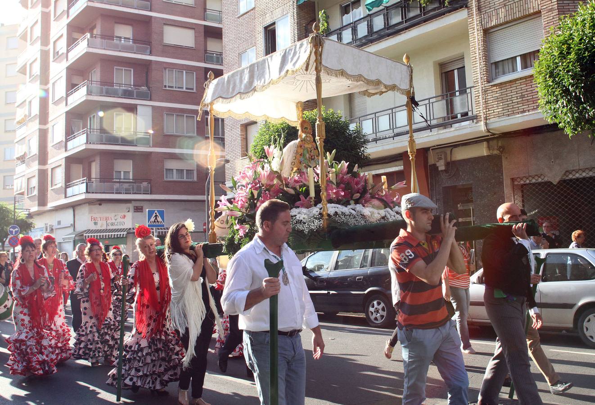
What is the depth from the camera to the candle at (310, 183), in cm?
574.4
